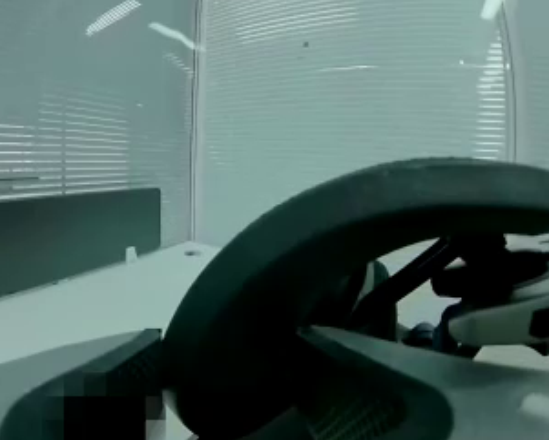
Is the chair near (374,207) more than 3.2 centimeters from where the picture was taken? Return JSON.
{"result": true}
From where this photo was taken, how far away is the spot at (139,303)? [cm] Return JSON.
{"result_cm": 61.5}
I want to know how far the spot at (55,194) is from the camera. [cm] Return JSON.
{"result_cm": 60.0}
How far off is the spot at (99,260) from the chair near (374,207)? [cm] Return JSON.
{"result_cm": 87.2}
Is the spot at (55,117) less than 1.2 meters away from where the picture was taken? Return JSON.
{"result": true}
